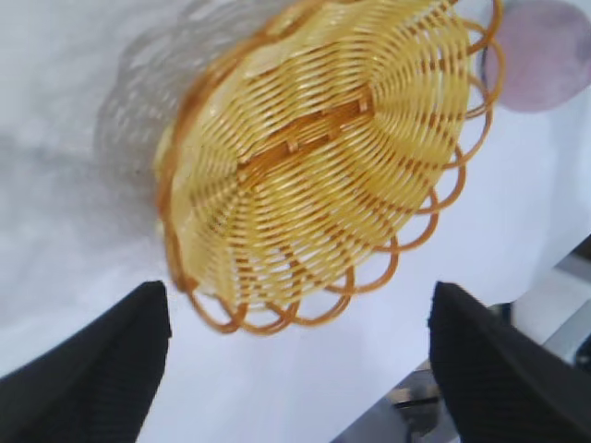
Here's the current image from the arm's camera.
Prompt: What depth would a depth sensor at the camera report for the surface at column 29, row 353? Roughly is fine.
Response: Around 7 inches.

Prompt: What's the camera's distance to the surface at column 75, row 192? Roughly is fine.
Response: Depth: 7 inches.

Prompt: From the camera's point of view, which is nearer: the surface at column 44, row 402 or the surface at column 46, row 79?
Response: Looks like the surface at column 44, row 402.

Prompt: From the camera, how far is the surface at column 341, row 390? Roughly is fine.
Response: 13 inches or so.

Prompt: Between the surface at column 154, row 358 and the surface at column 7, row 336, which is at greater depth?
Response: The surface at column 7, row 336 is further.

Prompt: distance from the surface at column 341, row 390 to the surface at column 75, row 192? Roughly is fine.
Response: Somewhere around 9 inches.

